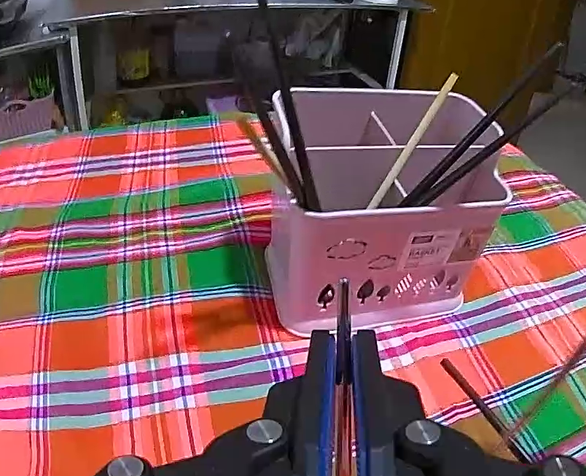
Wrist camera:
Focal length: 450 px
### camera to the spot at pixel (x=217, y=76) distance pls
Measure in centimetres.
Roughly 150.3 centimetres.

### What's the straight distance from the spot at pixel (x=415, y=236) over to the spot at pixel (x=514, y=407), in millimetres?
Close to 140 millimetres.

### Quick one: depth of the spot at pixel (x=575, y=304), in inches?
The depth is 13.1 inches.

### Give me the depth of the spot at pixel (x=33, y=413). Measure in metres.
Close to 0.238 metres.

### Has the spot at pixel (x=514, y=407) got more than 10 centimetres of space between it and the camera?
yes

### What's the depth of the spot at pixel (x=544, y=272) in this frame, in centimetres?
The depth is 37.1 centimetres.

